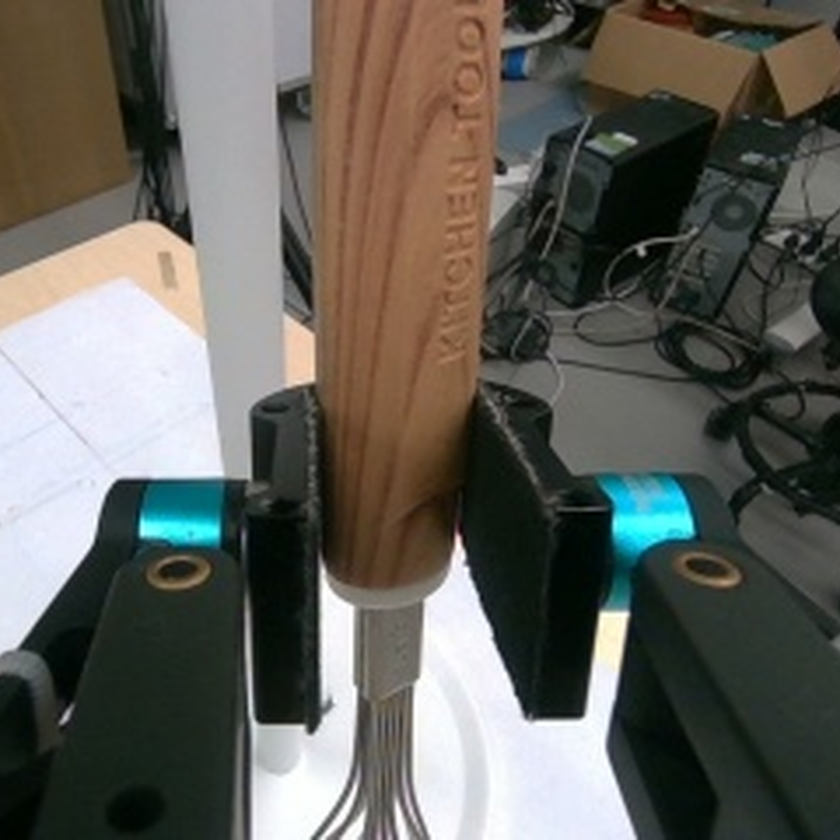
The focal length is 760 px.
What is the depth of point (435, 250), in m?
0.088
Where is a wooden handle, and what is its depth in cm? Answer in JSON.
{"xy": [404, 50], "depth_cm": 7.9}
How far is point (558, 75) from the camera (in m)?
2.683
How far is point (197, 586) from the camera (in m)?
0.067
